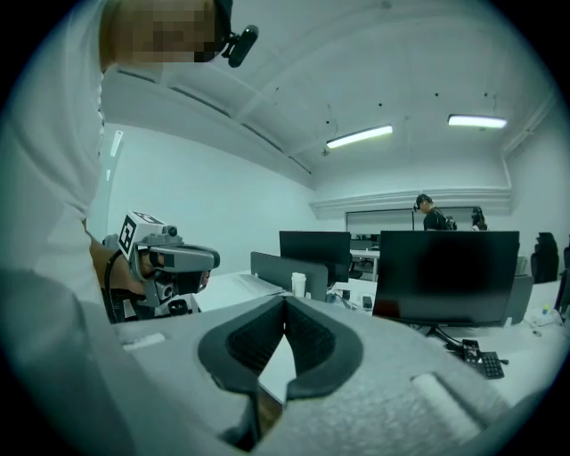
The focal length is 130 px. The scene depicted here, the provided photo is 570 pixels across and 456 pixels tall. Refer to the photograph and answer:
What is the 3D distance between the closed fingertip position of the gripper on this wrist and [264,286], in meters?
0.971

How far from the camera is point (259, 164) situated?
2.518m

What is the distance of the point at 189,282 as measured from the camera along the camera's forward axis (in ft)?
0.677

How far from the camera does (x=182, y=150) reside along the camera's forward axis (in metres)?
1.412

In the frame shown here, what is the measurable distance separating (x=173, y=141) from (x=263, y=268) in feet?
6.605

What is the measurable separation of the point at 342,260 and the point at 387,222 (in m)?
3.191

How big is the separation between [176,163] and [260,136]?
1.939 m

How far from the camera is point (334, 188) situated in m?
3.769

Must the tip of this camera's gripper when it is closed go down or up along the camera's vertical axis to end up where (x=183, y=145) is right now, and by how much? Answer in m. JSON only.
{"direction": "up", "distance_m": 1.203}

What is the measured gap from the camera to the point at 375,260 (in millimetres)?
2439

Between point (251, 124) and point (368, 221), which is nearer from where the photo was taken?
point (251, 124)

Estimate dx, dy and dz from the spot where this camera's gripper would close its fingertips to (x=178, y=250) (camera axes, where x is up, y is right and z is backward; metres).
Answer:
(0.022, -0.148, -0.059)

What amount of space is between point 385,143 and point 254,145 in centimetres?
304.0

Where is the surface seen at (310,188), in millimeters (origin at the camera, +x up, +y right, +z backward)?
(1278, 795, -4062)

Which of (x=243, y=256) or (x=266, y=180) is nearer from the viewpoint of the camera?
(x=243, y=256)

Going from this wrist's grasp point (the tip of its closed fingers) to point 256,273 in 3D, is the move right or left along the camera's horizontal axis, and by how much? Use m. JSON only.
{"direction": "left", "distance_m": 0.269}

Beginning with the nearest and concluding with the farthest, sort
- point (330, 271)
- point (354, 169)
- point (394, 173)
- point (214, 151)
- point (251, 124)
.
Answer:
1. point (330, 271)
2. point (214, 151)
3. point (251, 124)
4. point (394, 173)
5. point (354, 169)

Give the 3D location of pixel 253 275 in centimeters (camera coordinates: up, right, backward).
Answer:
(-44.4, -30.1, -123.4)

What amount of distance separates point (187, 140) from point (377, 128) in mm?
2883

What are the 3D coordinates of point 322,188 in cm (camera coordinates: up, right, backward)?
(127.9, 118.5, -402.5)

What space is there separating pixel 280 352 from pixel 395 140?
4.035 m

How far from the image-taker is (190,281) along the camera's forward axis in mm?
207

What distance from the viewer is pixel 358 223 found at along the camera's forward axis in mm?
3598

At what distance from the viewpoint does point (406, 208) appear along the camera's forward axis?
2.714 metres

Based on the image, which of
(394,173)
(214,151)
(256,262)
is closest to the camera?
(256,262)

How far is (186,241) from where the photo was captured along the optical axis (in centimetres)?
149.4
